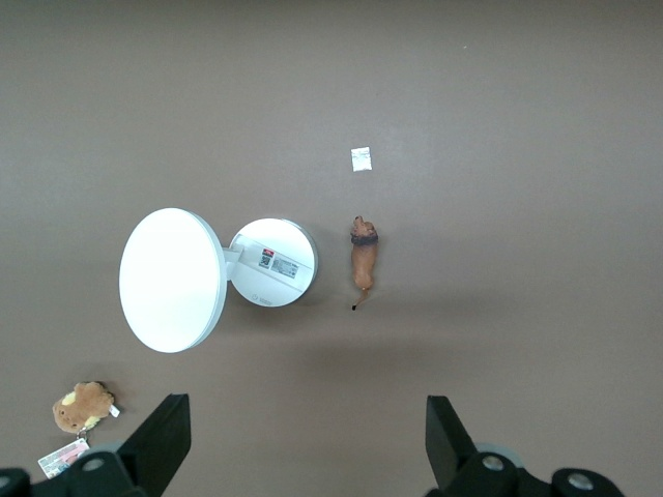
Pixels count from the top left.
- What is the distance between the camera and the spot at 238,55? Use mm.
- 536 millimetres
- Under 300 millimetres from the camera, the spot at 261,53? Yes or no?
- no
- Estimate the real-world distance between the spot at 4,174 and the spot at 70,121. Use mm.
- 131 millimetres
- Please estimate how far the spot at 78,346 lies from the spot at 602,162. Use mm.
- 775 millimetres
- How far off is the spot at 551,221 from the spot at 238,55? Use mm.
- 468 millimetres
